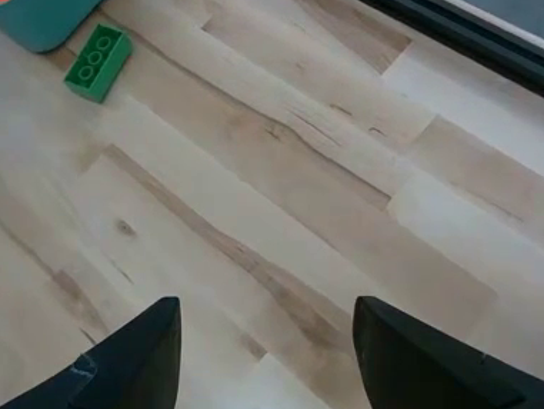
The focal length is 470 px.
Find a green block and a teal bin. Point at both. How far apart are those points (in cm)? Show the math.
Green block: pixel (92, 73), depth: about 40.8 cm
Teal bin: pixel (39, 17), depth: about 40.9 cm
Offset across the image: about 6.9 cm
Depth offset = 40.9 - 40.8 = 0.1 cm
Straight-line distance = sqrt(offset across the image^2 + depth offset^2) = sqrt(6.9^2 + 0.1^2) = 6.9 cm
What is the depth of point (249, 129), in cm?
38.5
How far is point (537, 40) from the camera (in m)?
0.338
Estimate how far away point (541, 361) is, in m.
0.295
